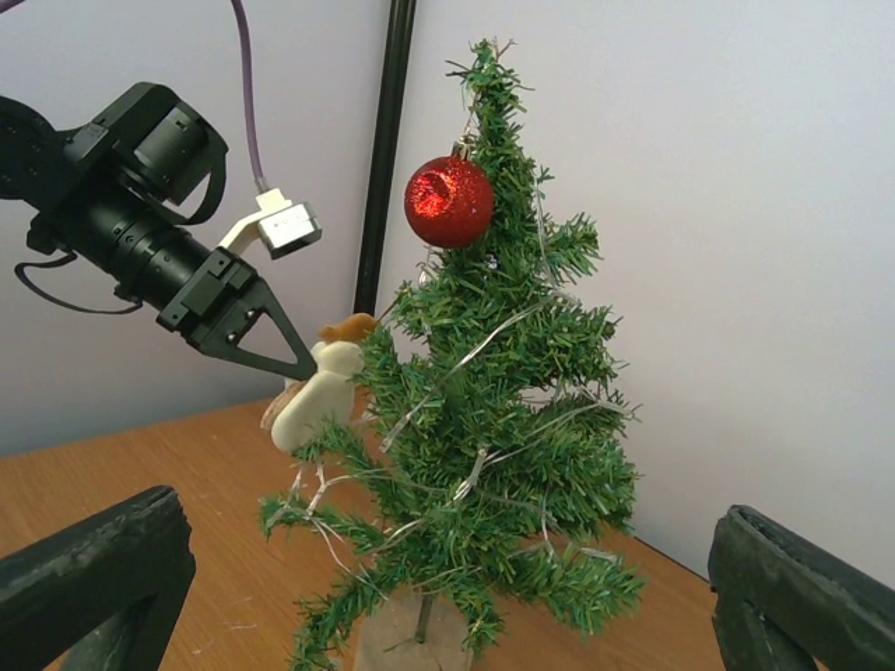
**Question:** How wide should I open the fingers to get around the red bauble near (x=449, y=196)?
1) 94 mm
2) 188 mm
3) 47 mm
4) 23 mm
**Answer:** 3

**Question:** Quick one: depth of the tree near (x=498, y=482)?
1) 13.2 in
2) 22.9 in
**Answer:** 1

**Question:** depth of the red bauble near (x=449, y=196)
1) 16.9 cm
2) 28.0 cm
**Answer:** 2

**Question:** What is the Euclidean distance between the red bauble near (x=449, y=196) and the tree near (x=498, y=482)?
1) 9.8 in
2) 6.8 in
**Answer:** 2

